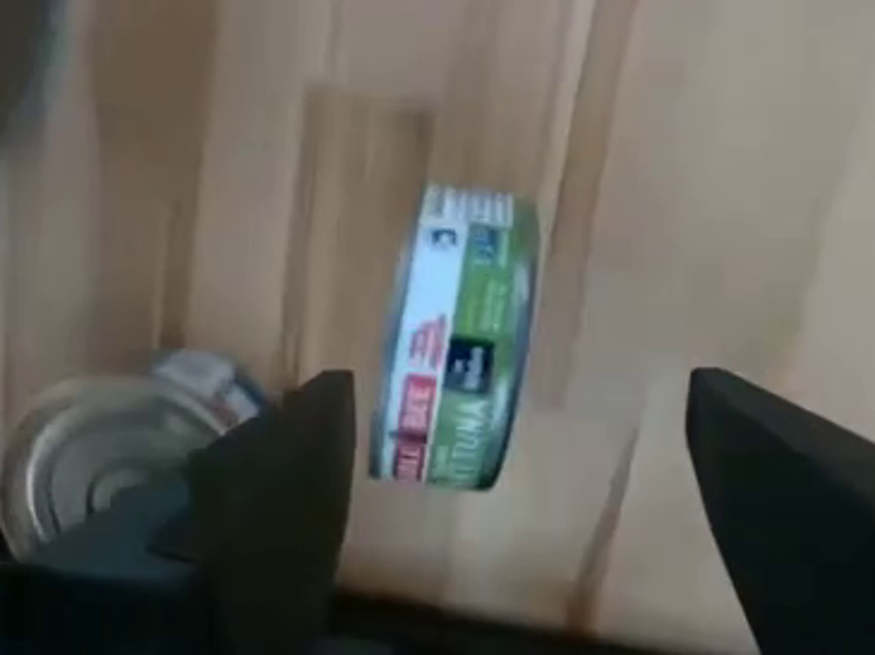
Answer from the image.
> For alignment with the green-labelled tin seen at (461, 344), is a left correction of the hand required?
yes
> What's the depth of the green-labelled tin seen at (461, 344) in this frame? I need it in meters. Number only.
0.17
